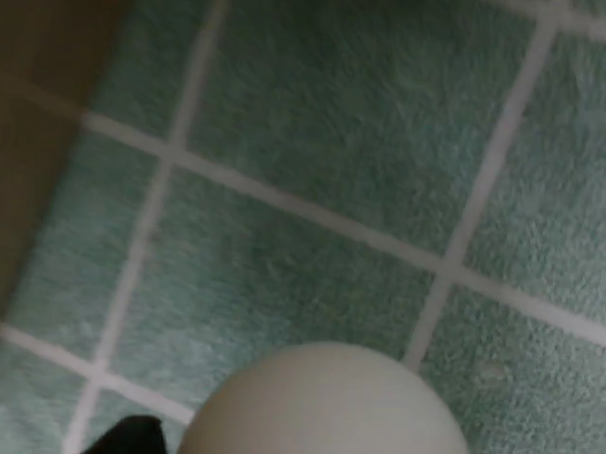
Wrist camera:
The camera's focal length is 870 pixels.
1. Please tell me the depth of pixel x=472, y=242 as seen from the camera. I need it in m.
0.126
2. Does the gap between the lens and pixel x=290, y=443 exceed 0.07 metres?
Yes
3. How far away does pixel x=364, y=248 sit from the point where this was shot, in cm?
13.1
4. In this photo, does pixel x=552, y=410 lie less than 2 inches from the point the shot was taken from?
No
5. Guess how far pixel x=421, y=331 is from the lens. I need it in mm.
129
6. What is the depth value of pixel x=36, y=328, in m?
0.149
